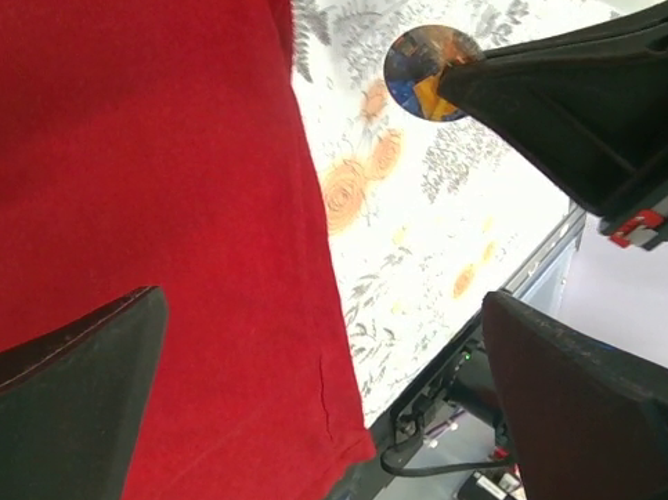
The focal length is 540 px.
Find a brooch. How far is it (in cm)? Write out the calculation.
Position in the image: (425, 71)
Edge pixels: (415, 115), (442, 25)
Span in pixels = √((442 - 415)² + (115 - 25)²) = 94 px
Real span ≈ 3.7 cm
Distance from the camera = focal length · real span / span in pixels = 540 · 3.7 / 94 = 21.3 cm
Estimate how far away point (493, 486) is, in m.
0.76
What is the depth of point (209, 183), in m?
0.22
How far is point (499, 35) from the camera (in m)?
0.36
